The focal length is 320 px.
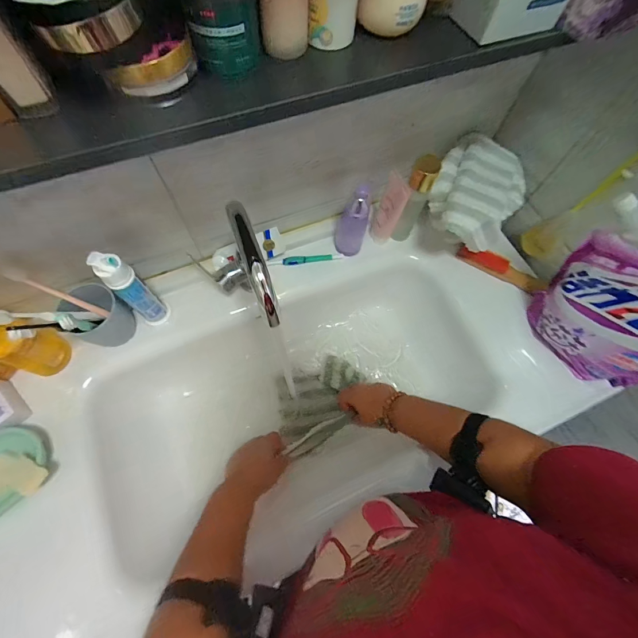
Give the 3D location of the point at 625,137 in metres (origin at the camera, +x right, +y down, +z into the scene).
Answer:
(0.420, -0.248, 0.442)

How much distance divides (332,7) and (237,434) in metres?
0.615

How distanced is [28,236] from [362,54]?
45.5cm

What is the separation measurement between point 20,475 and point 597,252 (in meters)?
0.832

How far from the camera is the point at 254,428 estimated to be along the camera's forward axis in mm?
629

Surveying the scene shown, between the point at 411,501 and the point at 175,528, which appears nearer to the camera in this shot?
the point at 411,501

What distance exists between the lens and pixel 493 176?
53.3 cm

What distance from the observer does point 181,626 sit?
289 millimetres

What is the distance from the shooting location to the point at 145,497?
50.5 centimetres

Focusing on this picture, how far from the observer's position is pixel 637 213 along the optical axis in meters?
0.380

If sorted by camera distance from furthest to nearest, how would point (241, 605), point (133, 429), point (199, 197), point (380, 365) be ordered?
point (380, 365)
point (133, 429)
point (199, 197)
point (241, 605)

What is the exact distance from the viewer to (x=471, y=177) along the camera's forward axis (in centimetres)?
53.2

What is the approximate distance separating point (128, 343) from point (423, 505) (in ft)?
1.650

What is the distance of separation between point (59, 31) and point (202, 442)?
559 mm

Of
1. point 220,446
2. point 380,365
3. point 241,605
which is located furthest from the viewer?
point 380,365

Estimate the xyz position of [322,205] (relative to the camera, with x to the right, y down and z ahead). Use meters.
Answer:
(0.005, -0.192, 0.547)

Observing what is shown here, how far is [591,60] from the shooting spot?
429 millimetres

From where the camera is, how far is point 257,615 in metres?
0.334

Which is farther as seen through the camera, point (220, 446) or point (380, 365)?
point (380, 365)

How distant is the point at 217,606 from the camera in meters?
0.342

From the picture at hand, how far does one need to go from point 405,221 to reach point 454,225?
130 millimetres

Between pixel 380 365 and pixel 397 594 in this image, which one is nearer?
pixel 397 594

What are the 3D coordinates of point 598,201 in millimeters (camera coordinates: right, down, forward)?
(427, -180, 493)
